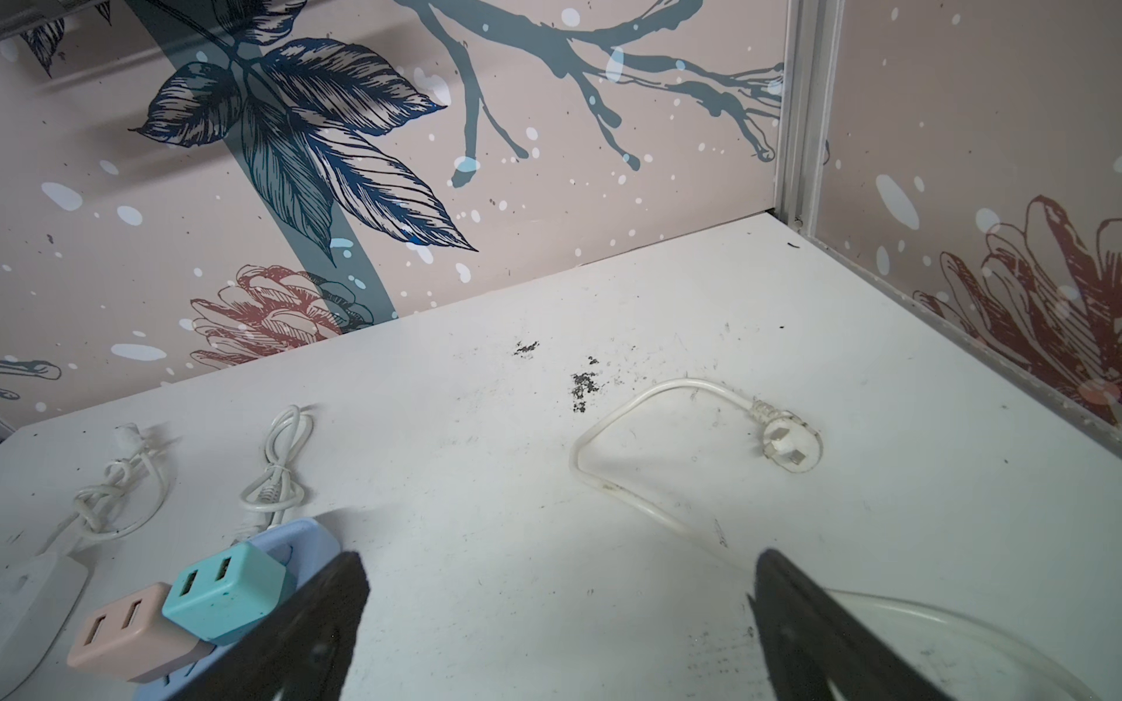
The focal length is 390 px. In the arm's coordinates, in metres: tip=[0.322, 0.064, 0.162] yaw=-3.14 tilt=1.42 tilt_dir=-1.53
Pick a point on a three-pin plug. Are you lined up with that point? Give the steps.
Three-pin plug: at (789, 443)
Spot straight below the gripper: below the picture
Offset right in the picture ≈ 0.120 m
Offset up in the picture ≈ 0.119 m
Picture right, in the arm's axes = (cos(yaw), sin(yaw)) = (cos(-3.14), sin(-3.14)) = (-1.000, -0.002)
Picture up, in the arm's axes = (-sin(yaw), cos(yaw)) = (0.002, -1.000)
Move = offset right · picture right + offset up · picture up = 0.120 · (-1.000, -0.002) + 0.119 · (0.002, -1.000) = (-0.120, -0.119) m
Target = tip + move = (0.322, 0.064) + (-0.120, -0.119) = (0.202, -0.055) m
Distance to move = √((-0.120)² + (-0.119)²) = 0.169 m
Lined up (within 0.02 m)? 0.169 ≥ 0.02, so no
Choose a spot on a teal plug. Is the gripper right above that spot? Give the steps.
Teal plug: at (224, 592)
Spot straight below the gripper: below the picture
Offset right in the picture ≈ -0.199 m
Offset up in the picture ≈ 0.050 m
Picture right, in the arm's axes = (cos(yaw), sin(yaw)) = (cos(-3.14), sin(-3.14)) = (-1.000, -0.002)
Picture up, in the arm's axes = (-sin(yaw), cos(yaw)) = (0.002, -1.000)
Move = offset right · picture right + offset up · picture up = -0.199 · (-1.000, -0.002) + 0.050 · (0.002, -1.000) = (0.199, -0.050) m
Target = tip + move = (0.322, 0.064) + (0.199, -0.050) = (0.521, 0.014) m
Distance to move = √(0.199² + (-0.050)²) = 0.205 m
Lined up (within 0.02 m)? 0.205 ≥ 0.02, so no
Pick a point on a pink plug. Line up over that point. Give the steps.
Pink plug: at (121, 631)
Spot straight below the gripper: below the picture
Offset right in the picture ≈ -0.244 m
Offset up in the picture ≈ 0.036 m
Picture right, in the arm's axes = (cos(yaw), sin(yaw)) = (cos(-3.14), sin(-3.14)) = (-1.000, -0.002)
Picture up, in the arm's axes = (-sin(yaw), cos(yaw)) = (0.002, -1.000)
Move = offset right · picture right + offset up · picture up = -0.244 · (-1.000, -0.002) + 0.036 · (0.002, -1.000) = (0.244, -0.036) m
Target = tip + move = (0.322, 0.064) + (0.244, -0.036) = (0.566, 0.028) m
Distance to move = √(0.244² + (-0.036)²) = 0.247 m
Lined up before the move (within 0.02 m)? 0.247 ≥ 0.02, so no
